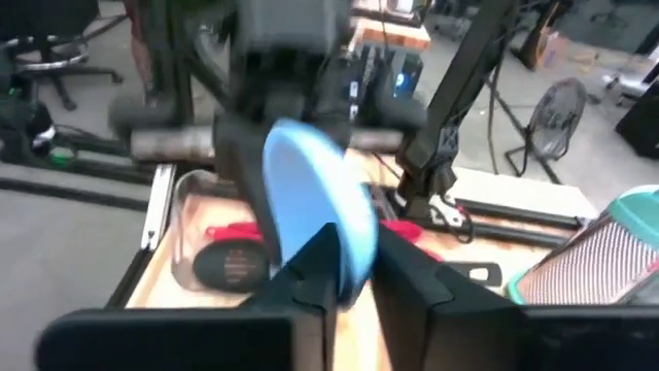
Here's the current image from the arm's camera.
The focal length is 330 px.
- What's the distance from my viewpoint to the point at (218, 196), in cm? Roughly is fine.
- About 53 centimeters
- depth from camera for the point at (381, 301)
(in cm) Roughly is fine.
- About 9 centimeters
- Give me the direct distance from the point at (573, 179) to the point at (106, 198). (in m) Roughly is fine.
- About 2.85 meters
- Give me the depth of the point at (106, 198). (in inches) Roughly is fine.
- About 62 inches
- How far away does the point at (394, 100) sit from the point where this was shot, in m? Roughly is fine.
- About 0.21 meters
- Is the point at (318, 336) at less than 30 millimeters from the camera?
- No
